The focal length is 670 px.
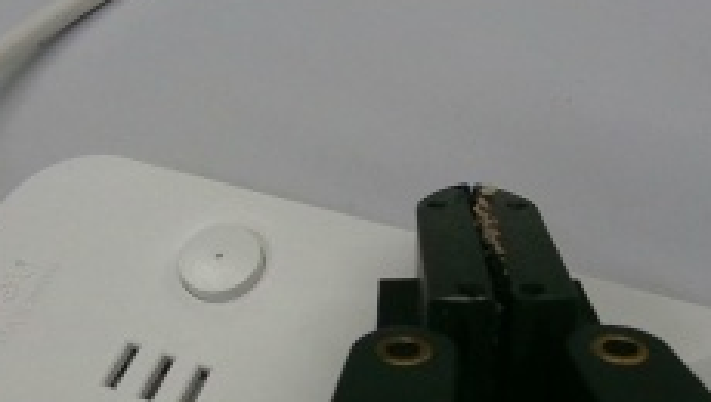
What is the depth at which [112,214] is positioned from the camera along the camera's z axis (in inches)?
5.05

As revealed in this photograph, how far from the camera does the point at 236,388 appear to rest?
0.341 ft

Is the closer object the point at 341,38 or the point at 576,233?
the point at 576,233

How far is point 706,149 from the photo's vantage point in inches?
6.65

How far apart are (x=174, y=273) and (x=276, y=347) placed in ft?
0.079

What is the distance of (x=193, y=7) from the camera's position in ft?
0.737

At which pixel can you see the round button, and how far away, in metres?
(221, 264), 0.118 metres

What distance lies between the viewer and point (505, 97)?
0.613 feet

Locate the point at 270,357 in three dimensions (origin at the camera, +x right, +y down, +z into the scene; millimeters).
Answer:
(-13, 25, 107)

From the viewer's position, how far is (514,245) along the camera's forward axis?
85mm

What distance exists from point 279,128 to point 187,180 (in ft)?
0.179

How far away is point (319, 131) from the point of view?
0.599 ft

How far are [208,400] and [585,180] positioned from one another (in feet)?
0.351

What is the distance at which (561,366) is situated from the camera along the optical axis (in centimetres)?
7.1

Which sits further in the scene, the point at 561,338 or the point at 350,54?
the point at 350,54

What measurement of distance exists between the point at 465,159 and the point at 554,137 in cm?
2.5

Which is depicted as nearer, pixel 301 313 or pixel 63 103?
pixel 301 313

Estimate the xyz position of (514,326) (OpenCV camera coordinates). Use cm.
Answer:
(1.8, 1.4, 7.5)
